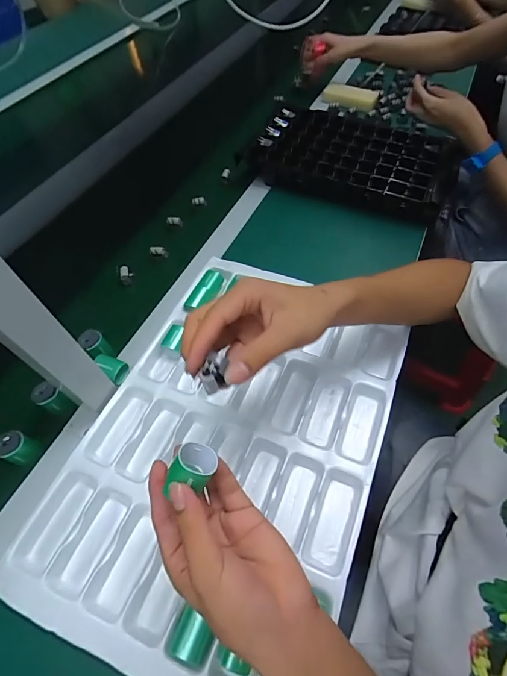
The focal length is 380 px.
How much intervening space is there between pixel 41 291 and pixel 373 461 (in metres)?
0.653

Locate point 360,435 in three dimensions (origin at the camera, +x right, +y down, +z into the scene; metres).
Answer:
(0.133, 0.116, 0.464)

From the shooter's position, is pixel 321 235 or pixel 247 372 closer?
pixel 247 372

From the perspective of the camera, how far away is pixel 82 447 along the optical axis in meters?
0.454

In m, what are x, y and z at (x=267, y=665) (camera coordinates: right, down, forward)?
(0.011, 0.206, 0.258)

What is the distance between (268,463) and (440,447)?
271mm

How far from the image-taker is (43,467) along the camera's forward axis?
472 millimetres

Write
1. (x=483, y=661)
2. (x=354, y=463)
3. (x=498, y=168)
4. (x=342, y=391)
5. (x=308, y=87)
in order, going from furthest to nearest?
(x=308, y=87) → (x=498, y=168) → (x=342, y=391) → (x=354, y=463) → (x=483, y=661)

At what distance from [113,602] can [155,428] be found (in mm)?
165

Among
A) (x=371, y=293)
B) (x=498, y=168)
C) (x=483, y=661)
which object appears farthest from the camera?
(x=498, y=168)

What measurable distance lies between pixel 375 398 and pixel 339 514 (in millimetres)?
139

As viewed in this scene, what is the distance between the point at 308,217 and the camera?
25.78 inches

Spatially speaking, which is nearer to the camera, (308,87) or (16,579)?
(16,579)

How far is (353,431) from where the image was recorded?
0.466 m

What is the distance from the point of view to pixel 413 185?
601mm

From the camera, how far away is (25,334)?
344 mm

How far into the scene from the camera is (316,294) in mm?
342

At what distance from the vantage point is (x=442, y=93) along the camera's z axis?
0.584 meters

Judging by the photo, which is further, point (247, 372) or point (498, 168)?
point (498, 168)

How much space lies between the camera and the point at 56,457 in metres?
0.472

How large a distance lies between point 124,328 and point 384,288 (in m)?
0.566

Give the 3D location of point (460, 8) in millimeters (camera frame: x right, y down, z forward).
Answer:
(580, -926, 945)

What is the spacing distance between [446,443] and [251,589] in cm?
39.5
